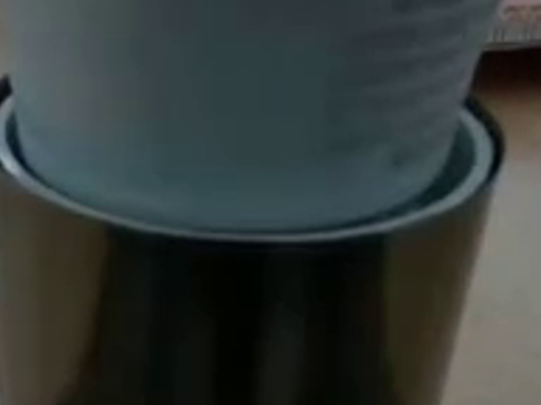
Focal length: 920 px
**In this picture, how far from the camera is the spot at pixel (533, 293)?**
Close to 22.0 centimetres.

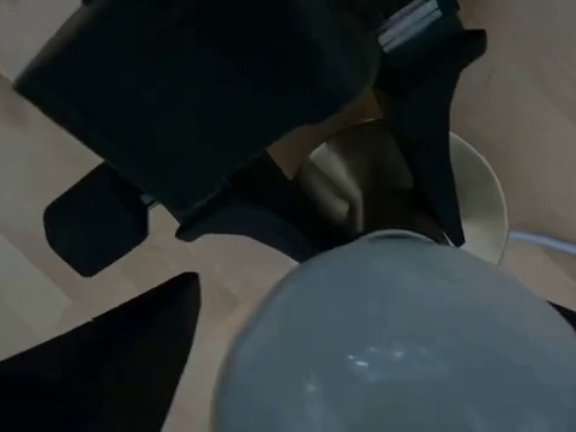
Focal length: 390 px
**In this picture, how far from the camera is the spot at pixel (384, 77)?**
Close to 12.3 centimetres.

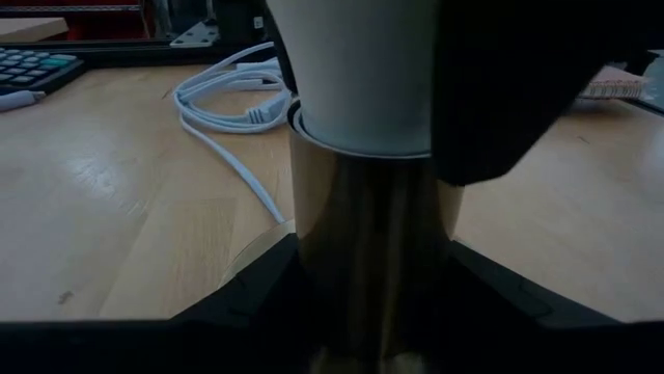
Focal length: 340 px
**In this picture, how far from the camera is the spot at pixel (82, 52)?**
Close to 41.5 centimetres.

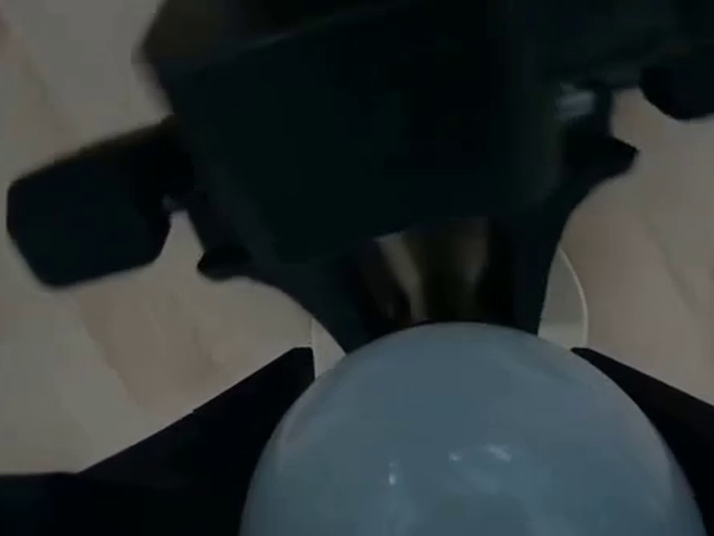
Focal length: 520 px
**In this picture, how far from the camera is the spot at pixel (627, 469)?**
Close to 6.2 centimetres.

